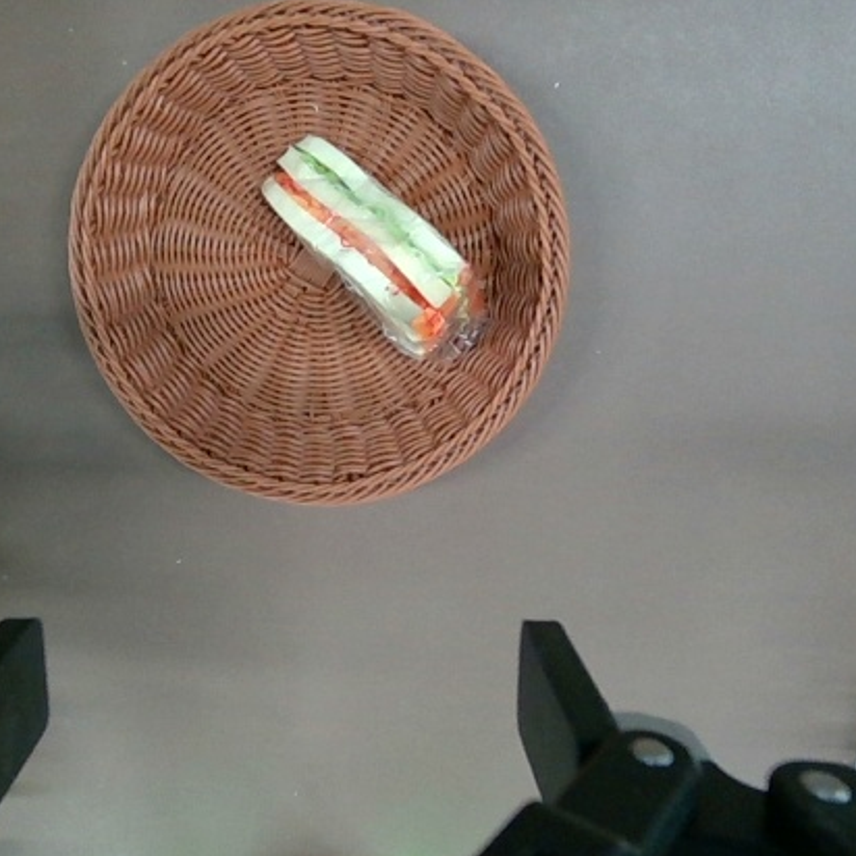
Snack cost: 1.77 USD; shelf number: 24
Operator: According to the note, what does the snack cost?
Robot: 1.77 USD
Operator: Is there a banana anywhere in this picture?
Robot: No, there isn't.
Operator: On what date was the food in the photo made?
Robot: The photo doesn't show when it was made, so I can't tell.
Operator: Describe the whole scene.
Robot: A round brown woven basket sits on a plain grey surface, holding a sandwich in clear wrapping. Black gripper parts poke in along the bottom edge, and the rest of the surface is mostly bare.
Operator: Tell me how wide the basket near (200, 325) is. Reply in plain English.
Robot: roughly 29.2 centimeters
